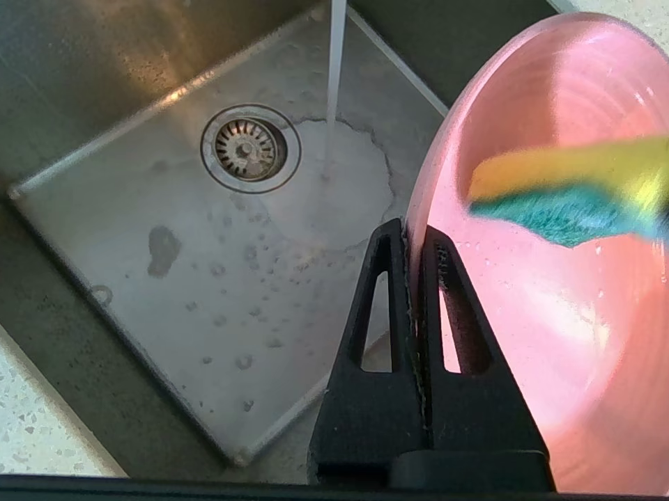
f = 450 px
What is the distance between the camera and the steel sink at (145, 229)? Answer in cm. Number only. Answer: 51.6
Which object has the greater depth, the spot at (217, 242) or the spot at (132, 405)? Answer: spot at (217, 242)
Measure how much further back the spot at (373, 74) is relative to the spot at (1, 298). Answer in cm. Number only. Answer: 29.6
